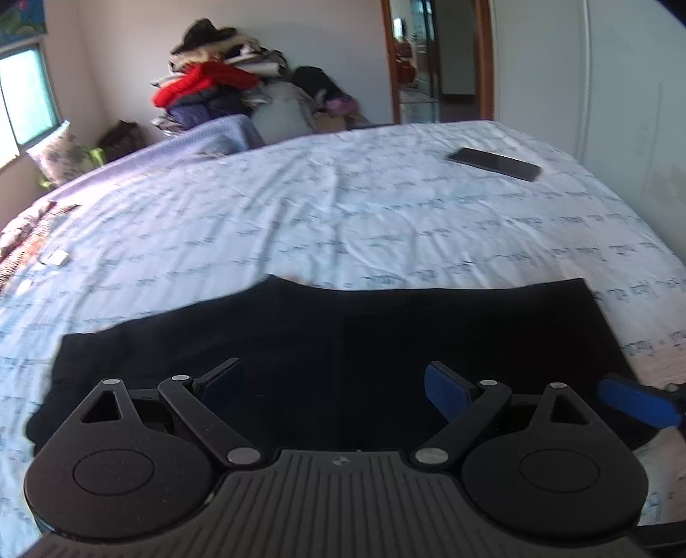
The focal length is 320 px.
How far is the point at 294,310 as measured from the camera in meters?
0.275

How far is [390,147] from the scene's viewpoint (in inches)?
22.13

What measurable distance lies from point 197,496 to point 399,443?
156mm

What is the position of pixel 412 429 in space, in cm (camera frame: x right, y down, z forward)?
(4.5, 8.8, 18.2)

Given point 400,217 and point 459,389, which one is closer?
point 459,389

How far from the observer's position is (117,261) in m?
0.413

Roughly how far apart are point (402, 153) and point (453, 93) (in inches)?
140.24

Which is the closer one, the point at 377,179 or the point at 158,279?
the point at 158,279

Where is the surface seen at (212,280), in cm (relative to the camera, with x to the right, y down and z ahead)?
(-14.0, -0.8, 33.6)

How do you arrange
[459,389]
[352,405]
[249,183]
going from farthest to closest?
[249,183] → [352,405] → [459,389]

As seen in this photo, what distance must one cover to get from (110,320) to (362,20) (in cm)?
247.8

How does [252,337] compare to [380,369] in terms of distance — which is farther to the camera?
[252,337]

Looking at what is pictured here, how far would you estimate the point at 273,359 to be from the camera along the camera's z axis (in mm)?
242

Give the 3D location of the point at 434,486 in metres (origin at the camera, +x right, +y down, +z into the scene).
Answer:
(0.018, 0.039, 0.052)

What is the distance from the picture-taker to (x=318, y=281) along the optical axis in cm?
31.0

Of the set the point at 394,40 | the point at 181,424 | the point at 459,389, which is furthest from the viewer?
the point at 394,40

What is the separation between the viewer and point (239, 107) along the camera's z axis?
1.705 m

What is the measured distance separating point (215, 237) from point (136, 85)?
2.755 metres

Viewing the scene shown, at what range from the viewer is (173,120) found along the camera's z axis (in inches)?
65.41

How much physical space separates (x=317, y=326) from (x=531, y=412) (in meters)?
0.196

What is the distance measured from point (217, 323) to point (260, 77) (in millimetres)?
2149

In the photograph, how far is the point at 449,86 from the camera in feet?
10.108

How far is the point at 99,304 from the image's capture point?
0.338m
